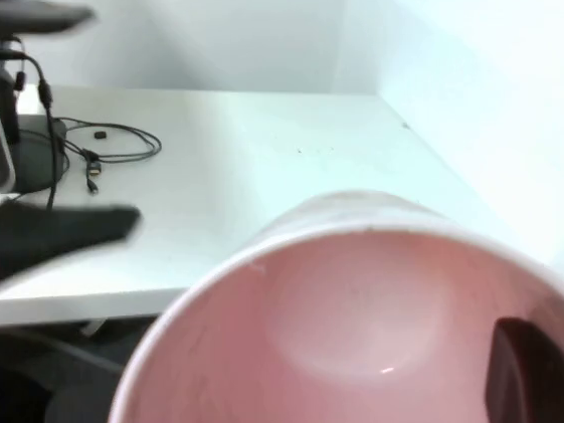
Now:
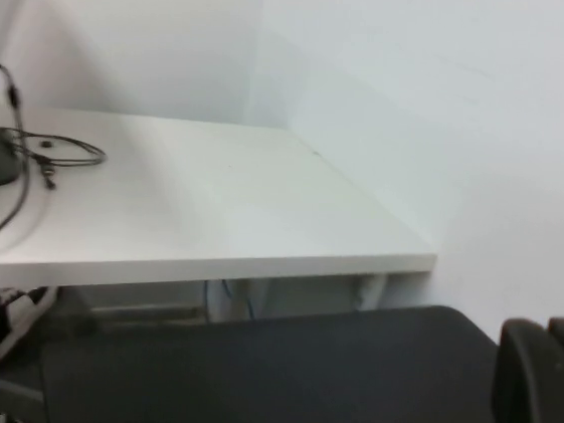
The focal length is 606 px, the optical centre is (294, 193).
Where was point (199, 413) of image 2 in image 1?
out of view
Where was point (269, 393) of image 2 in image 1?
out of view
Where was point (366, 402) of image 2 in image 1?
out of view
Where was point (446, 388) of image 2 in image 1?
out of view
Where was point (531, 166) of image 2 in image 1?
out of view
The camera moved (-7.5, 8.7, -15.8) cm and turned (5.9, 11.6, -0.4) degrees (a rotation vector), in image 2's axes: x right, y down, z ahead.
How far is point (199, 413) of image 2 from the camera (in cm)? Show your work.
Same point in image 1: out of view, so can't triangulate
Estimated depth ≈ 61.3 cm
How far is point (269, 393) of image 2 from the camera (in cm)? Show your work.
Same point in image 1: out of view, so can't triangulate
Estimated depth ≈ 65.7 cm
